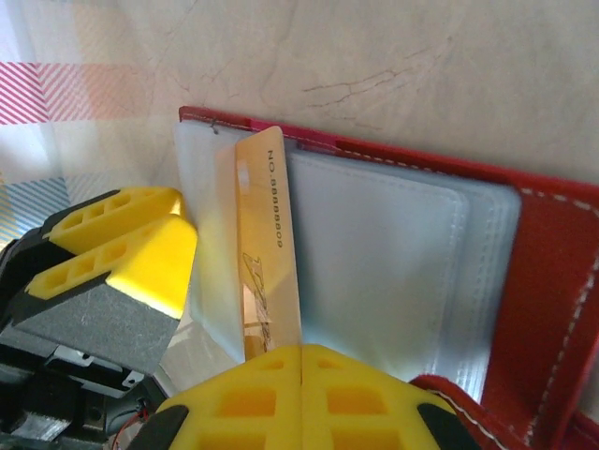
Along the camera's depth axis, the red card holder at <546, 339> relative to the gold credit card at <265, 232> is closer.
Relative to the gold credit card at <265, 232>, the gripper is on the right.
In this shot, the vertical image direction of the red card holder at <546, 339> with respect to the gold credit card at <265, 232> is down.
If the robot picked up the gold credit card at <265, 232>, it would carry it to the red card holder at <546, 339> by moving it to the right in the frame.
